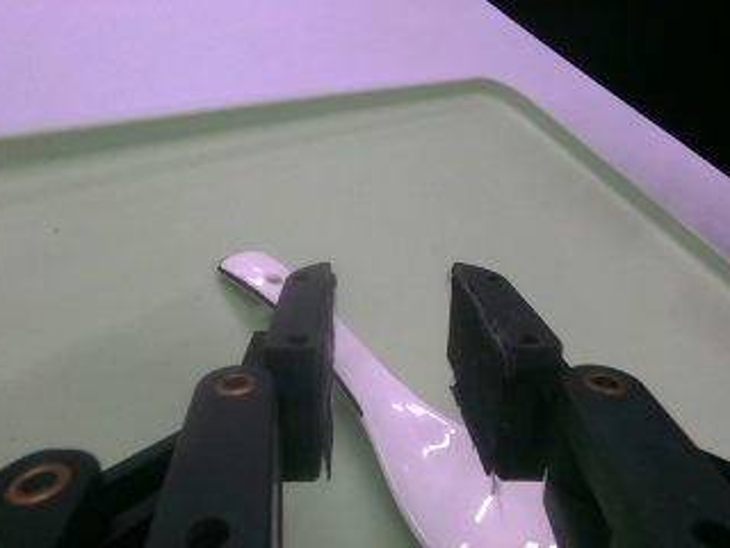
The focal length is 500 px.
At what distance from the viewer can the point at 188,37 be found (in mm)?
252

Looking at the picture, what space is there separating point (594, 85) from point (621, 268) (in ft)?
0.992

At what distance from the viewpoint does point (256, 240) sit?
0.585 ft

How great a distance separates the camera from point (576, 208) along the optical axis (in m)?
0.302

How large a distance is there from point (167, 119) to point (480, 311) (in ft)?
0.511

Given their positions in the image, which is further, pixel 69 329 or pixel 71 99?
pixel 71 99

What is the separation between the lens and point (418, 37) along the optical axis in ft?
1.271

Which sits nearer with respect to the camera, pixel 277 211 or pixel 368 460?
pixel 368 460

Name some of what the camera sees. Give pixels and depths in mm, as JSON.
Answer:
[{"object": "spoon", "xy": [398, 423], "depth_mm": 134}, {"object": "tray", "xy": [90, 229], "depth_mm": 152}]

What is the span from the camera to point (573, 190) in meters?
0.318

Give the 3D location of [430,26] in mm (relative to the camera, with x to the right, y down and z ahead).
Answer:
(54, -208, 417)

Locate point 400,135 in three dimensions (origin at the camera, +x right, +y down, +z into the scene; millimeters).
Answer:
(19, -75, 270)

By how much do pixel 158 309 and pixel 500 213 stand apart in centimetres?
18.2

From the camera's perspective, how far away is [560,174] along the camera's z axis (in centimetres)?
32.5

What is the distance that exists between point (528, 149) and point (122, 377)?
28.6 centimetres

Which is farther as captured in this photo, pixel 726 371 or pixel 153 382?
pixel 726 371

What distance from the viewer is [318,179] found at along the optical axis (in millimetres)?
216

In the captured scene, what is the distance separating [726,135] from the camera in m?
0.912
